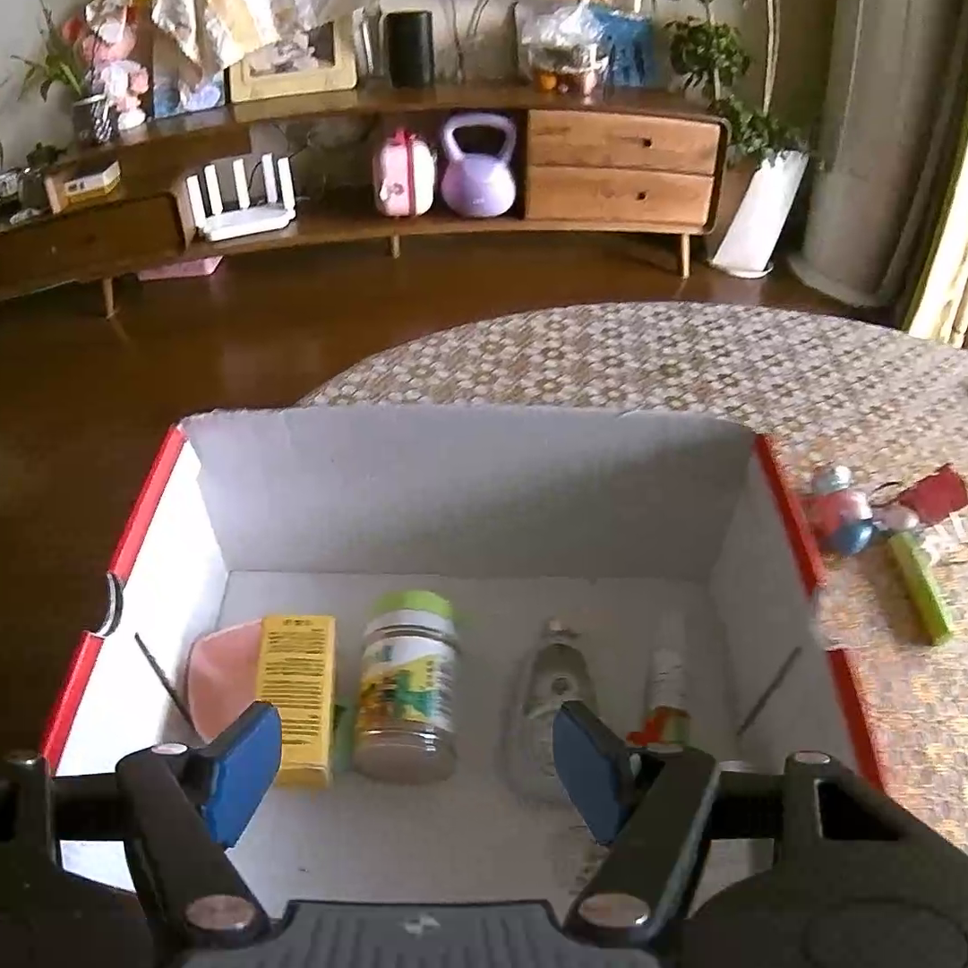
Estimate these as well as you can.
I'd like to know the distance between the green stick seen at column 917, row 586 and the red tag seen at column 930, row 492. In centimetres, please. A rough figure will do.
7 cm.
I'd like to know the distance between the red-edged white cardboard box seen at column 469, row 469 and the yellow carton seen at column 295, row 693. In centimetres, please. A rough figure will do.
13 cm.
Camera distance of the red-edged white cardboard box (centimetres)? A rough figure will do.
31 cm.
How much is the width of the green-lidded jar (centimetres)? A rough figure will do.
4 cm.
What's the end-to-end length of the green-lidded jar (centimetres)? A rough figure will do.
9 cm.
